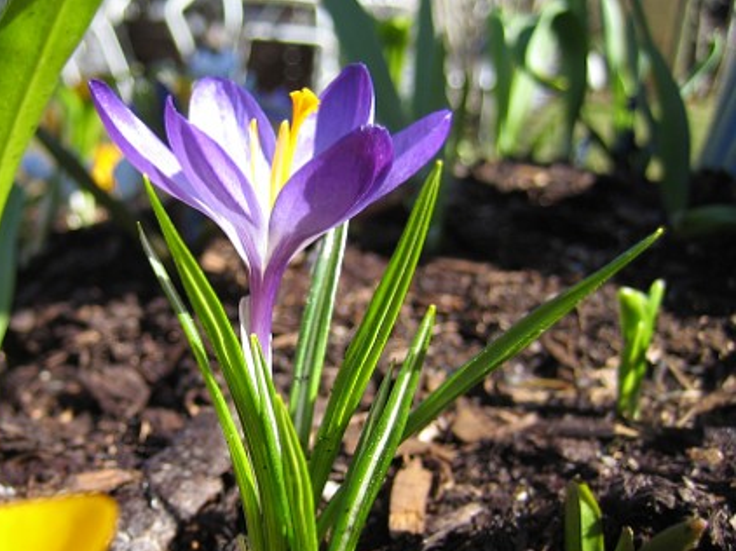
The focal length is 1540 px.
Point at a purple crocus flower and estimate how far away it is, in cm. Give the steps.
Location: (272, 166)
Endpoints: (122, 152), (419, 166)
Apparent size = sqrt((419 - 122)**2 + (166 - 152)**2) = 297 px
True size ~ 4.5 cm
Distance = focal length * true size / apparent size = 1540 * 4.5 / 297 = 23.3 cm
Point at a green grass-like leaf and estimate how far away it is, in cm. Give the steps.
Location: (372, 333)
Endpoints: (313, 490), (438, 163)
Apparent size = sqrt((438 - 313)**2 + (490 - 163)**2) = 350 px
True size ~ 5.4 cm
Distance = focal length * true size / apparent size = 1540 * 5.4 / 350 = 23.8 cm
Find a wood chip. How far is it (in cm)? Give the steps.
Location: (410, 499)
Endpoints: (405, 532), (415, 459)
Apparent size = sqrt((415 - 405)**2 + (532 - 459)**2) = 74 px
True size ~ 1.5 cm
Distance = focal length * true size / apparent size = 1540 * 1.5 / 74 = 31.2 cm
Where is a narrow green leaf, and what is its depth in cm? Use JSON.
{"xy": [370, 475], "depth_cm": 23.3}
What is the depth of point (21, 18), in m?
0.267
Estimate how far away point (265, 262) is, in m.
0.237
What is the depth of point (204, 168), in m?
0.223
